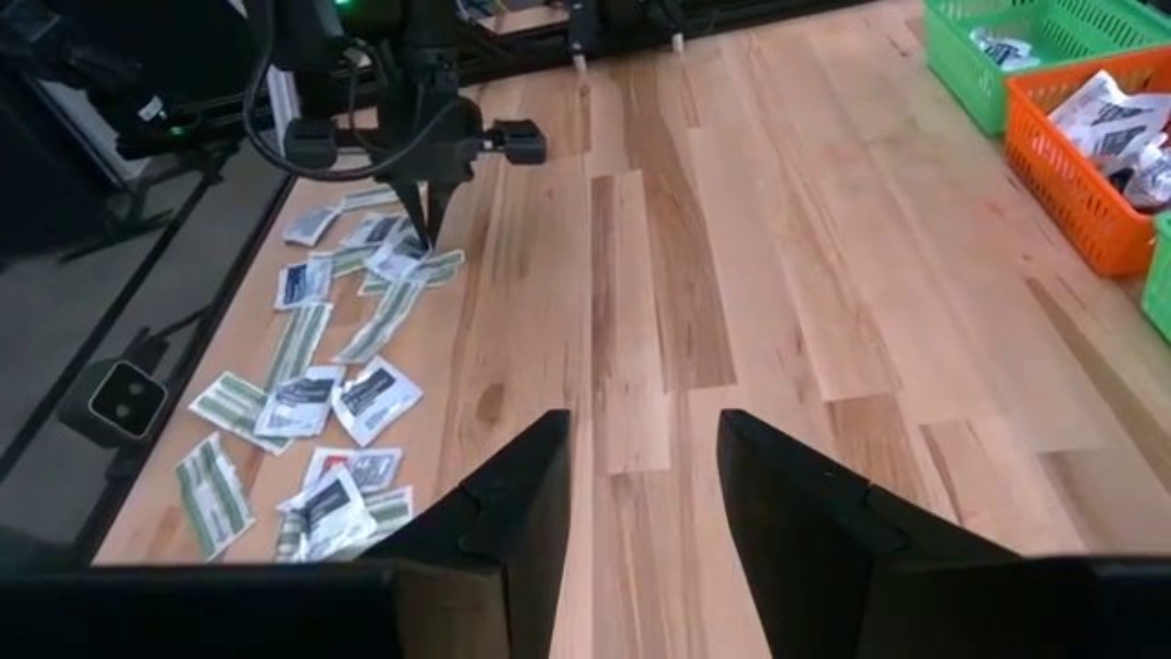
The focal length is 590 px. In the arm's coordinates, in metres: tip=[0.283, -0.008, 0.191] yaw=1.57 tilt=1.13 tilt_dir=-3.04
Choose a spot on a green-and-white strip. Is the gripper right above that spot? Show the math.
Green-and-white strip: at (222, 518)
Where the gripper would land: below the image
Gap right in the image ≈ -0.289 m
Gap up in the image ≈ 0.102 m
Image right, in the arm's axes = (cos(yaw), sin(yaw)) = (cos(1.57), sin(1.57)) = (0.001, 1.000)
Image up, in the arm's axes = (-sin(yaw), cos(yaw)) = (-1.000, 0.001)
Move = gap right × image right + gap up × image up = -0.289 × (0.001, 1.000) + 0.102 × (-1.000, 0.001) = (-0.102, -0.289) m
New position = tip + move = (0.283, -0.008) + (-0.102, -0.289) = (0.181, -0.297) m
Length of the move = √((-0.102)² + (-0.289)²) = 0.306 m
Lined up (within 0.02 m)? 0.306 ≥ 0.02, so no
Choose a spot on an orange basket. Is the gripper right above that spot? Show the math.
Orange basket: at (1107, 229)
Where the gripper would land: below the image
Gap right in the image ≈ 0.239 m
Gap up in the image ≈ 0.198 m
Image right, in the arm's axes = (cos(yaw), sin(yaw)) = (cos(1.57), sin(1.57)) = (0.001, 1.000)
Image up, in the arm's axes = (-sin(yaw), cos(yaw)) = (-1.000, 0.001)
Move = gap right × image right + gap up × image up = 0.239 × (0.001, 1.000) + 0.198 × (-1.000, 0.001) = (-0.198, 0.239) m
New position = tip + move = (0.283, -0.008) + (-0.198, 0.239) = (0.085, 0.231) m
Length of the move = √((-0.198)² + 0.239²) = 0.310 m
Lined up (within 0.02 m)? 0.310 ≥ 0.02, so no
